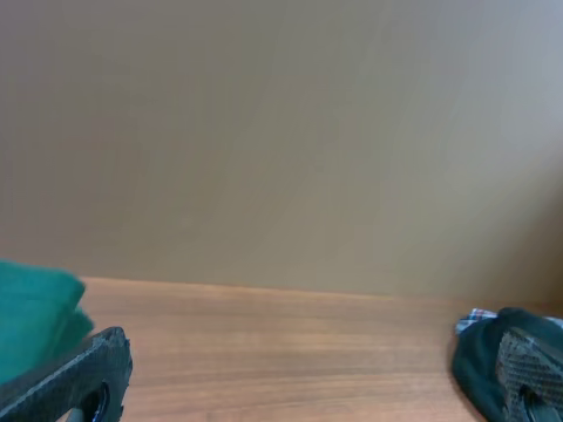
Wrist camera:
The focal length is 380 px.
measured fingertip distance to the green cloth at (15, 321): 39.3 centimeters
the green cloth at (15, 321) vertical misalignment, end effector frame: down 17.8 centimeters
